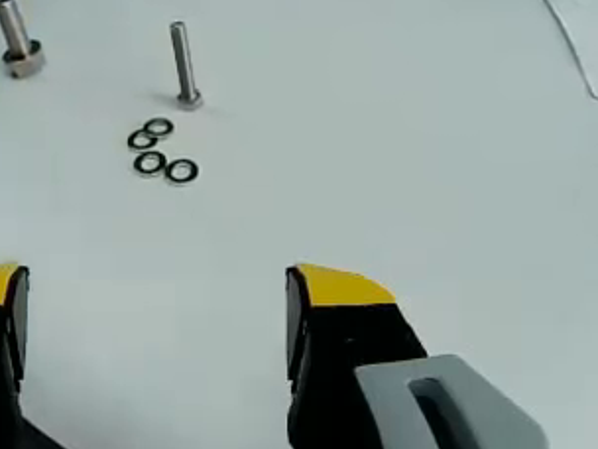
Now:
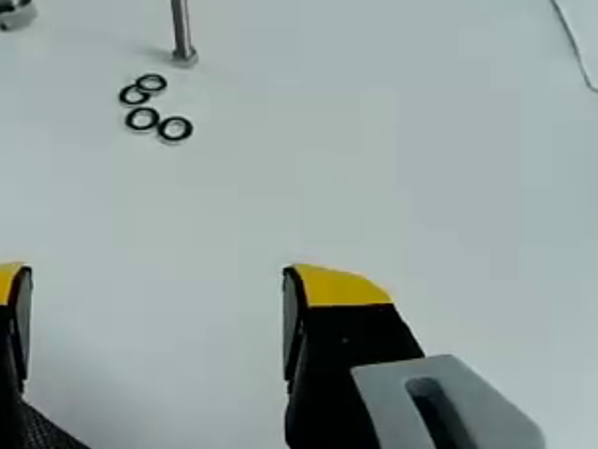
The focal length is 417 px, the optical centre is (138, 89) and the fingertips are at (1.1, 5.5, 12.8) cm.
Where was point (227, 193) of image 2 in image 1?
[231, 230]
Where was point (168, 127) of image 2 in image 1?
[175, 169]
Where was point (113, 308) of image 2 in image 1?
[121, 339]
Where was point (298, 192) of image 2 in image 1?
[300, 224]
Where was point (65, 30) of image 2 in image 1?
[74, 78]
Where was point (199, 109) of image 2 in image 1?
[205, 150]
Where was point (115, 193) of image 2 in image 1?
[123, 234]
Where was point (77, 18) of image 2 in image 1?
[85, 66]
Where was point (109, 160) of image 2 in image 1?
[115, 203]
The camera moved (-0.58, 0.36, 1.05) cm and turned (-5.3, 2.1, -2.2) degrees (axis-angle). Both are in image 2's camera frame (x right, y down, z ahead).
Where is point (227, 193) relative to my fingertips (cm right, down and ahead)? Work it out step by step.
Match in image 1: (231, 230)
Lens distortion: too large to triangulate
Depth ≈ 19.1 cm
Right of the camera ≈ 4.2 cm
Down from the camera ≈ 5.0 cm
Offset = (right, down, depth) − fingertips = (4.2, 5.0, 19.1) − (1.1, 5.5, 12.8) = (3.1, -0.5, 6.3) cm
Between the fingers? no
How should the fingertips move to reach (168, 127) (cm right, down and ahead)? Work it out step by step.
Match in image 1: (175, 169)
Lens distortion: small
Corrected for the turn = (175, 169) rotated by (5.3, -2.1, 2.2) degrees = (157, 130)
Parallax in x = 157 − 168 = -11 px
Pixels from centre = 157 − 138 = 19 px
Depth = (focal length × move right − pixels from centre × move ahead) / parallax = (417 × (-0.58) − 19 × 1.05) / (-11) = (-241.86 − 19.95) / (-11) = -261.81 / (-11) = 23.8 cm
Right of the camera = (x − centre x) × depth / focal length = (168 − 138) × 23.8 / 417 = 1.7 cm
Down from the camera = (y − centre y) × depth / focal length = (127 − 89) × 23.8 / 417 = 2.2 cm
Offset = (right, down, depth) − fingertips = (1.7, 2.2, 23.8) − (1.1, 5.5, 12.8) = (0.6, -3.3, 11.0) cm
Between the fingers? no
